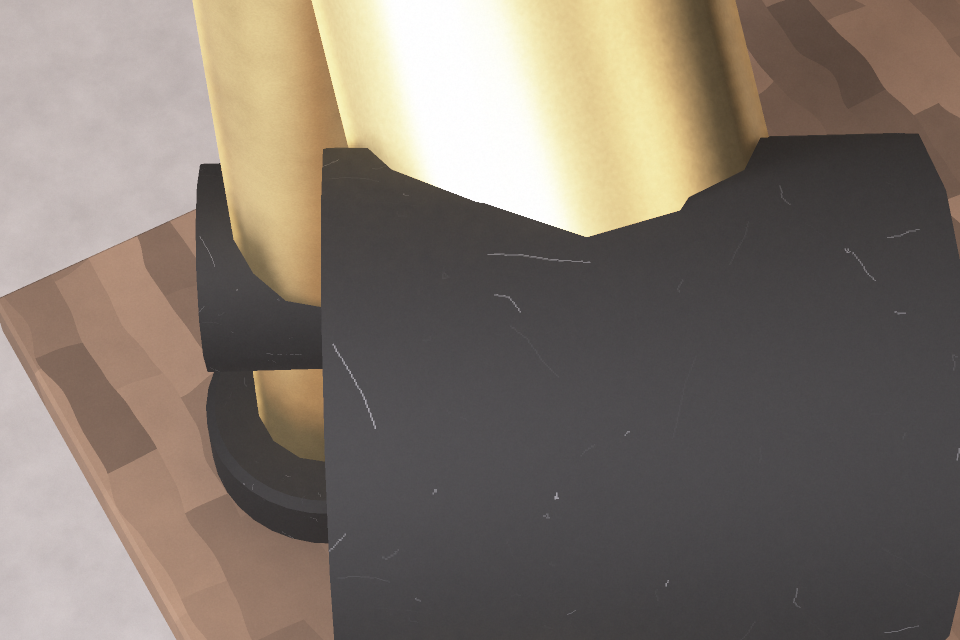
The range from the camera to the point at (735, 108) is 0.32 m.
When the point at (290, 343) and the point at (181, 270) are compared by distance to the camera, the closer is the point at (290, 343).
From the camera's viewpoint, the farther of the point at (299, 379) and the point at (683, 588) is the point at (299, 379).
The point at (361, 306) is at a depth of 0.30 m.
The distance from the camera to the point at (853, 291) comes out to 0.31 m.
